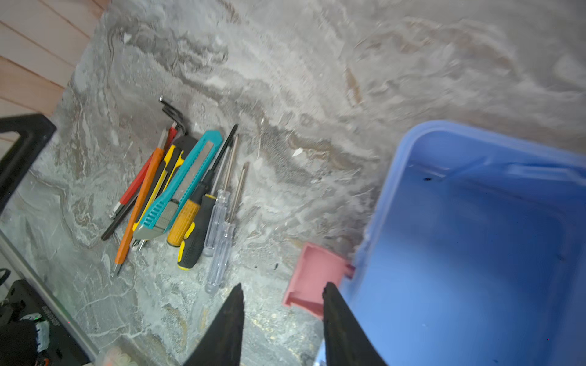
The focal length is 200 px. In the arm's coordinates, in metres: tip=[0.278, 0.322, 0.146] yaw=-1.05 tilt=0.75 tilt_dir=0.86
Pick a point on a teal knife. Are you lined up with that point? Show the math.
Teal knife: pixel (186, 180)
Going straight down, the gripper lands at: (302, 270)
Offset right in the picture ≈ -0.158 m
Offset up in the picture ≈ 0.087 m
Picture right, in the arm's axes = (cos(yaw), sin(yaw)) = (cos(-1.05), sin(-1.05)) = (0.498, -0.867)
Picture up, in the arm's axes = (-sin(yaw), cos(yaw)) = (0.867, 0.498)
Move = offset right × picture right + offset up × picture up = -0.158 × (0.498, -0.867) + 0.087 × (0.867, 0.498) = (-0.003, 0.180) m
Target = tip + move = (0.278, 0.322) + (-0.003, 0.180) = (0.275, 0.502) m
Length of the move = √((-0.003)² + 0.180²) = 0.180 m
Lined up (within 0.02 m)? 0.180 ≥ 0.02, so no
